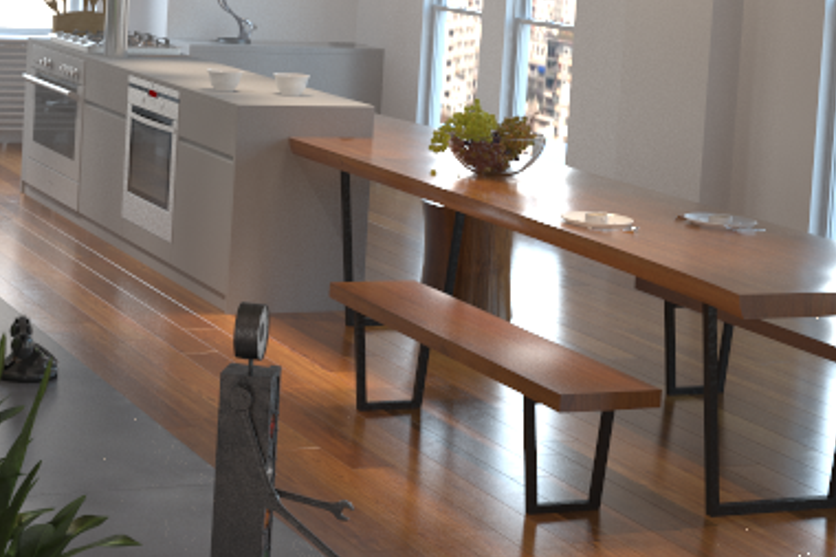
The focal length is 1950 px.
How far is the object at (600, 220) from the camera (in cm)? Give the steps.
Edges: (564, 218), (635, 222)
Physical span ≈ 22.0 cm
Apparent span = √((635 − 564)² + (222 − 218)²) = 71 px
Distance = focal length × physical span / apparent span = 1950 × 22.0 / 71 = 604.2 cm
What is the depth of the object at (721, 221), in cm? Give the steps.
Edges: (679, 215), (763, 227)
Physical span ≈ 26.6 cm
Apparent span = √((763 − 679)² + (227 − 215)²) = 85 px
Distance = focal length × physical span / apparent span = 1950 × 26.6 / 85 = 610.2 cm
